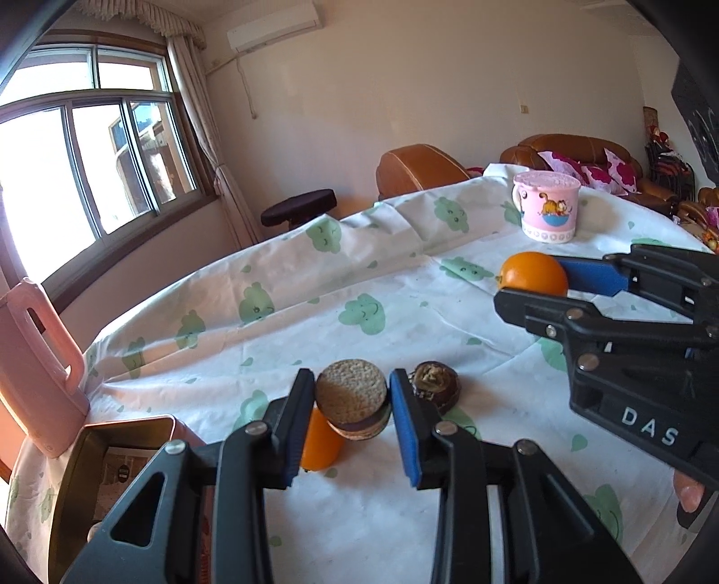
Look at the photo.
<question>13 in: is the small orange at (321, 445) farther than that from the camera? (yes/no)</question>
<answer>no</answer>
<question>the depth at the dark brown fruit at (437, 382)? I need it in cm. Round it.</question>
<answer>16 cm</answer>
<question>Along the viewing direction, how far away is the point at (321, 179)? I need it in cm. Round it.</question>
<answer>220 cm</answer>
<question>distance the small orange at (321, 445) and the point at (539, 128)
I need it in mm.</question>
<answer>3106 mm</answer>
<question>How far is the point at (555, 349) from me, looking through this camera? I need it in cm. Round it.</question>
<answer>16 cm</answer>
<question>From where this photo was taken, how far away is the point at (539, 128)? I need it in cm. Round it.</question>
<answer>180 cm</answer>
